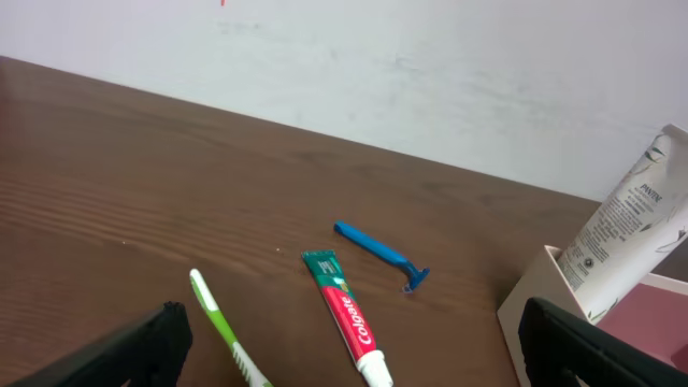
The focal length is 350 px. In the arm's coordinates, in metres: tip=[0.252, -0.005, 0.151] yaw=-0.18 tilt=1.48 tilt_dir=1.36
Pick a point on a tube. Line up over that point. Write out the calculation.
Tube: at (320, 259)
Spot straight below the gripper: below the picture
Error right in the picture ≈ 0.016 m
Error up in the picture ≈ 0.189 m
Picture right, in the arm's axes = (cos(yaw), sin(yaw)) = (cos(-0.18), sin(-0.18)) = (0.984, -0.179)
Picture up, in the arm's axes = (-sin(yaw), cos(yaw)) = (0.179, 0.984)
Move = error right × picture right + error up × picture up = 0.016 × (0.984, -0.179) + 0.189 × (0.179, 0.984) = (0.050, 0.183) m
Goal = tip + move = (0.252, -0.005) + (0.050, 0.183) = (0.302, 0.178) m
Distance to move = √(0.050² + 0.183²) = 0.190 m
Lined up already (within 0.02 m)? 0.190 ≥ 0.02, so no
